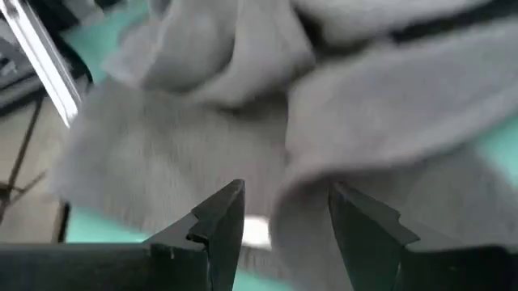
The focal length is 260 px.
Input: Quick one: lateral offset from the jaws to the cloth seen at (366, 124)? No need to be exact.
Output: 45 mm to the right.
Input: how far do I still have to push forward to be even with the cloth seen at (366, 124)
No need to be exact.
Output: 36 mm.
Input: Does the hand have to go higher or lower in its camera image to point at the cloth seen at (366, 124)?
Output: Up.
